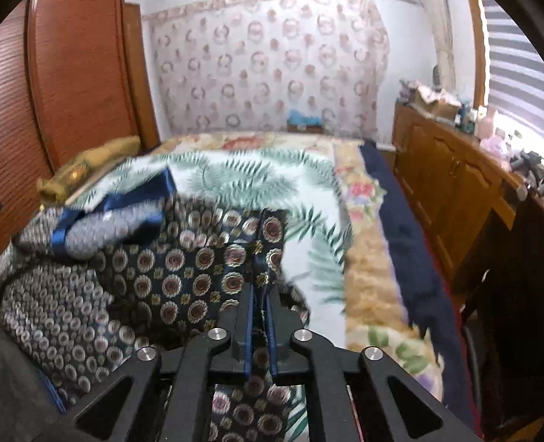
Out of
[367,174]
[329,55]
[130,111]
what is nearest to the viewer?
[367,174]

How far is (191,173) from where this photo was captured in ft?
1.382

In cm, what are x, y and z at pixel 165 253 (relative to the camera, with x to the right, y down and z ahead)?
(-7.1, 2.1, 14.0)

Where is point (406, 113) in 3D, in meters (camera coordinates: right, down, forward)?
(1.175, -0.936, 1.567)

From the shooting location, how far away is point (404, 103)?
63.28 inches

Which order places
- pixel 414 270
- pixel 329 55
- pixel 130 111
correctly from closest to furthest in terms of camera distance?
pixel 414 270
pixel 130 111
pixel 329 55

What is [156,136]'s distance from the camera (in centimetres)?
213.1

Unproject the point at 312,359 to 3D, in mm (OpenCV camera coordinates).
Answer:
(14, 44, 63)

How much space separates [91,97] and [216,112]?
4.521 feet

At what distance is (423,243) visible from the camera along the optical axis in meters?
0.618

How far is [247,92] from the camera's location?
1.940 meters

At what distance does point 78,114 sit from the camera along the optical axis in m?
0.783

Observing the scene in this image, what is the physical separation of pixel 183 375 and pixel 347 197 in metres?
0.851

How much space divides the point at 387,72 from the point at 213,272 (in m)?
2.337

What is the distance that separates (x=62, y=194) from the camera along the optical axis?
0.343 meters

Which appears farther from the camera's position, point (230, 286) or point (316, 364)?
point (230, 286)

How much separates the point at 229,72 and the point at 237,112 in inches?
16.73

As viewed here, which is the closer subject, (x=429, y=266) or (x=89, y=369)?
(x=89, y=369)

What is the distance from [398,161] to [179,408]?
2.272 meters

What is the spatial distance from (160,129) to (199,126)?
50.1 cm

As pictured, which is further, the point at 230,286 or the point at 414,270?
the point at 414,270

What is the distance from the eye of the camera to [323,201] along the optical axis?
31.6cm

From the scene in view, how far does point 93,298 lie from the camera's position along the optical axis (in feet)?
0.600
